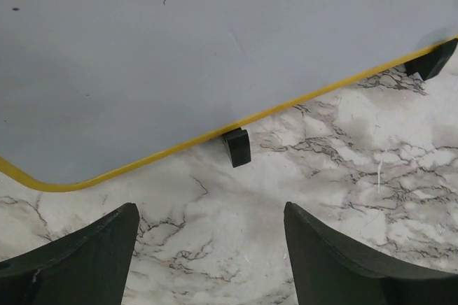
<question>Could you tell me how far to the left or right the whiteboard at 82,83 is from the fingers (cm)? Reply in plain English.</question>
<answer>Taken left-right from the claw, the whiteboard at 82,83 is located 4.8 centimeters left.</answer>
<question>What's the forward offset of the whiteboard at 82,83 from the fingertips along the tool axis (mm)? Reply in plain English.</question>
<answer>The forward offset of the whiteboard at 82,83 from the gripper's fingertips along the approach axis is 21 millimeters.</answer>
